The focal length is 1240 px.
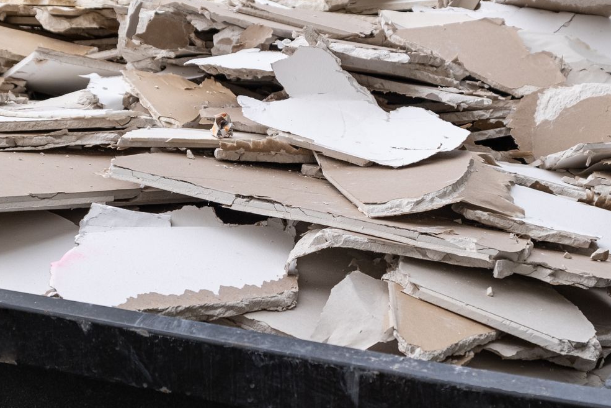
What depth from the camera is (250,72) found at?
107 inches

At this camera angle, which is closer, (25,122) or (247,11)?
(25,122)

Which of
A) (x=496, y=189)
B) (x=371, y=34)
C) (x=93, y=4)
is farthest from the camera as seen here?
(x=93, y=4)

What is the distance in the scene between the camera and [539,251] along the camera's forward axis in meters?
1.97

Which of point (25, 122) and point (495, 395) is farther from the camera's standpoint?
point (25, 122)

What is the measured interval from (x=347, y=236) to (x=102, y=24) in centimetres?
177

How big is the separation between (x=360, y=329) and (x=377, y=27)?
1.35m

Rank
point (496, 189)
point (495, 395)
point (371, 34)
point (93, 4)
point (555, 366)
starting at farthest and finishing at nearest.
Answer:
1. point (93, 4)
2. point (371, 34)
3. point (496, 189)
4. point (555, 366)
5. point (495, 395)

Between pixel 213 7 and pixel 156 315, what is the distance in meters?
1.80

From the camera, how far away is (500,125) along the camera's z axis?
2.78m

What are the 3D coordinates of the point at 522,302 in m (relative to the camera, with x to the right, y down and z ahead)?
(0.33, 0.15, 1.86)

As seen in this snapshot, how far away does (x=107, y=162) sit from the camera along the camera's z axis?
240cm

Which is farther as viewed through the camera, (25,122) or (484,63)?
(484,63)

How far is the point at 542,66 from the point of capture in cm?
305

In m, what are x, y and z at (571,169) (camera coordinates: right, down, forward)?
(0.55, -0.07, 2.57)

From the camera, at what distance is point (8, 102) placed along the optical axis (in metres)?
2.96

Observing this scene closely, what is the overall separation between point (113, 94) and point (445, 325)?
1279mm

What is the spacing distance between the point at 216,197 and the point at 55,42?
5.15 ft

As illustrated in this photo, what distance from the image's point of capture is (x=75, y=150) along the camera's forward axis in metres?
2.46

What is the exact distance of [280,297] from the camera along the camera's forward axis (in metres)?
1.90

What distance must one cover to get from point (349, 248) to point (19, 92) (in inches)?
56.5

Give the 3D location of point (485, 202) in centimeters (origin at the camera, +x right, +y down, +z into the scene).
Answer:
(30, 0, 207)

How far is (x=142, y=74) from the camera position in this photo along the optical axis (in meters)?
2.85
